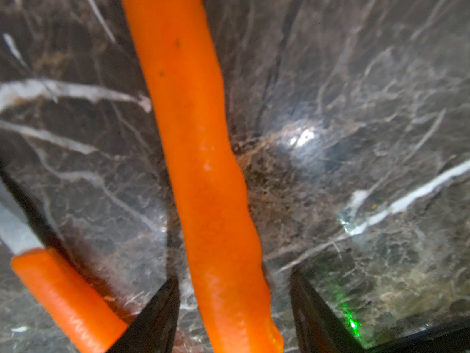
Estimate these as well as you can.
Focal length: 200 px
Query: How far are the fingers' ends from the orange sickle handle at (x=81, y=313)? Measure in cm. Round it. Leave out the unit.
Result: 7
